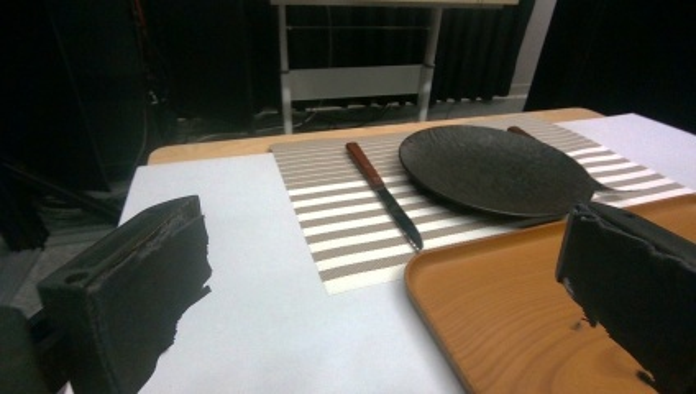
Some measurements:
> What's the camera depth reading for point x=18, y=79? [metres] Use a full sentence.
Relative to the camera, point x=18, y=79 sits at a depth of 1.04 meters.
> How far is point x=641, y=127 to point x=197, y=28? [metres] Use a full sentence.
Measured in 3D, the distance from point x=641, y=127 to point x=197, y=28 is 1.63 meters.
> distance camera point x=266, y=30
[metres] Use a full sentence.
Point x=266, y=30 is at a depth of 1.97 meters.
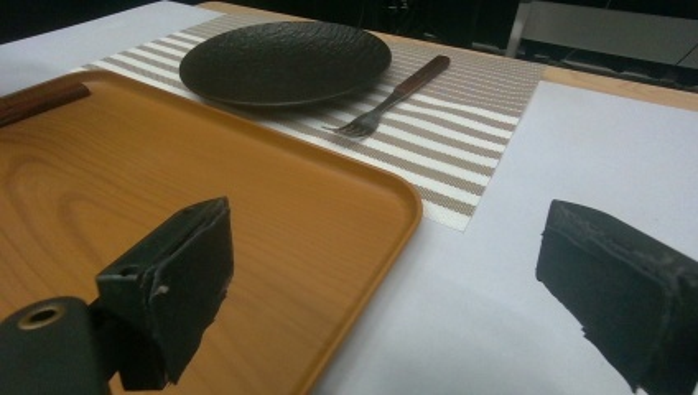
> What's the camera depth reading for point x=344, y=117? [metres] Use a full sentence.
Relative to the camera, point x=344, y=117 sits at a depth of 0.31 meters.
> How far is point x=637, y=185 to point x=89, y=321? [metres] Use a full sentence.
Measured in 3D, the distance from point x=637, y=185 to point x=89, y=321 is 0.31 meters.
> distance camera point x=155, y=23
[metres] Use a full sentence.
Point x=155, y=23 is at a depth of 0.52 meters.
